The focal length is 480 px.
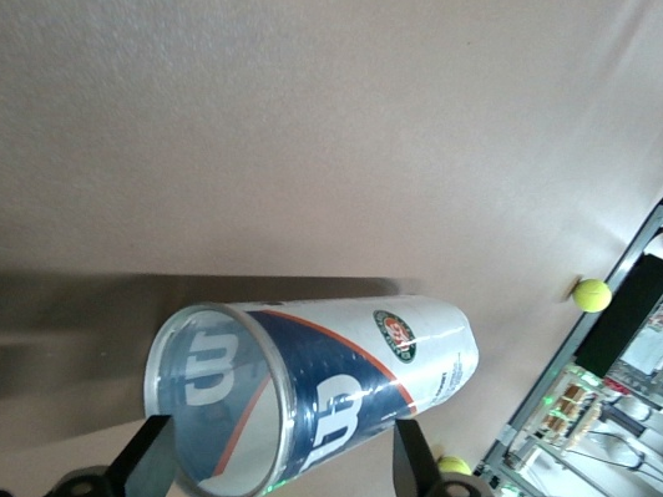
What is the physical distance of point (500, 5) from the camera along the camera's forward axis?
26.4 cm

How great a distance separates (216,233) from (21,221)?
71 mm

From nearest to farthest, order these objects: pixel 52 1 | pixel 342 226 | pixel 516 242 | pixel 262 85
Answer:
pixel 52 1 → pixel 262 85 → pixel 342 226 → pixel 516 242

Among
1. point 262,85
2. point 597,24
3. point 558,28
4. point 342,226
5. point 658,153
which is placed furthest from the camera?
point 658,153

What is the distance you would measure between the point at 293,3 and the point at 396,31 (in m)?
0.06

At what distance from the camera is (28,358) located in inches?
5.94

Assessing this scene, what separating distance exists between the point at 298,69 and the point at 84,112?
0.262 ft

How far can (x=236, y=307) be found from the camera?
17.2cm

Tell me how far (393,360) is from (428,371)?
0.04m

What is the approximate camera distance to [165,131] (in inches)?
5.93

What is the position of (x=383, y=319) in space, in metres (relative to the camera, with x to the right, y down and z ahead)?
(0.023, 0.033, 0.220)

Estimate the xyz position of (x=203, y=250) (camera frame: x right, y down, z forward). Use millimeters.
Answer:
(-50, 1, 187)

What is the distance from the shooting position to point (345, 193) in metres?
0.24

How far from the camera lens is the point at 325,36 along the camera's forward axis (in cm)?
18.3

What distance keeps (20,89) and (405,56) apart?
16.1 cm

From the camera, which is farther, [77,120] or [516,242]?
[516,242]

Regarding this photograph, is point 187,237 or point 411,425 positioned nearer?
point 411,425

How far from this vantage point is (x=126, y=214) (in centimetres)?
15.4

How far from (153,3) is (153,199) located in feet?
0.19

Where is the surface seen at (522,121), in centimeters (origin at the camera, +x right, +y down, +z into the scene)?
(14.1, -9.4, 36.5)

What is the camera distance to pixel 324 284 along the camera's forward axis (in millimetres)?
268

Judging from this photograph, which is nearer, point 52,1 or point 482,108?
point 52,1

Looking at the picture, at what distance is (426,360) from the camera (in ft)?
0.76
